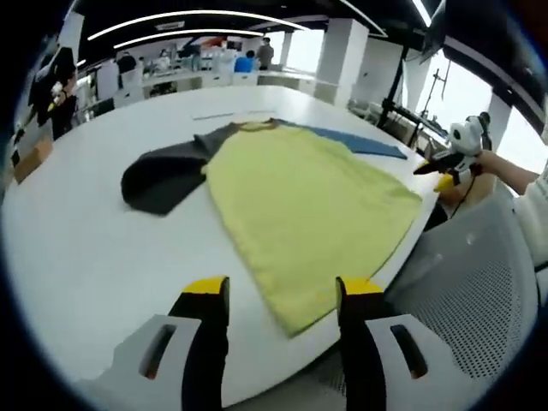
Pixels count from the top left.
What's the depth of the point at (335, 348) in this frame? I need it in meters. 0.123 meters
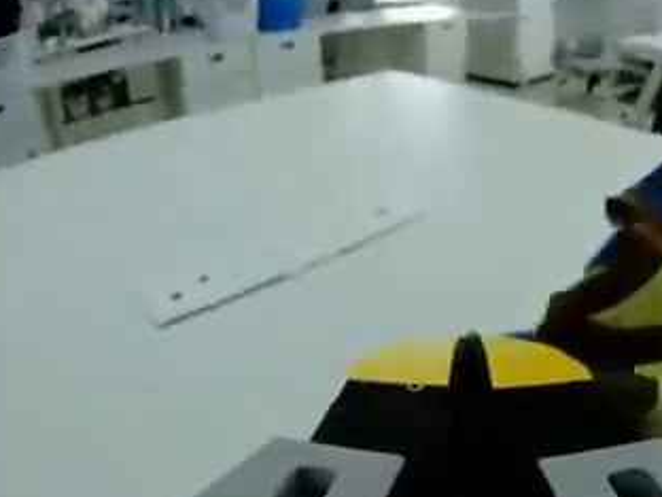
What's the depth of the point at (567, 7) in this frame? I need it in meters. 3.619 meters
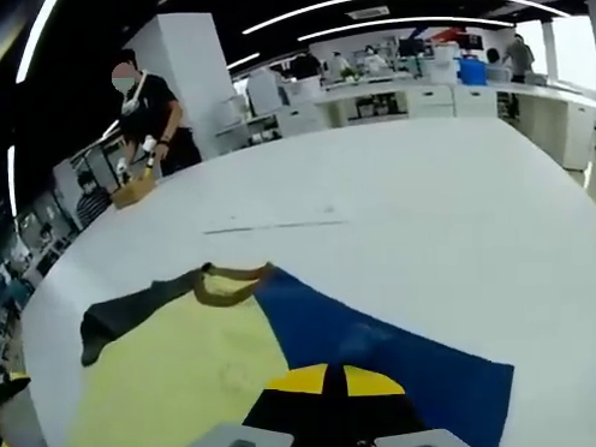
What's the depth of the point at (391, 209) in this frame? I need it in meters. 0.360 meters
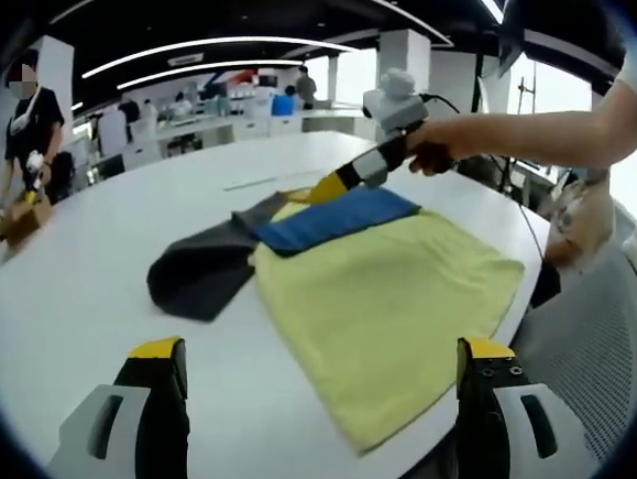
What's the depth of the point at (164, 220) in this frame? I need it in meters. 0.394 meters
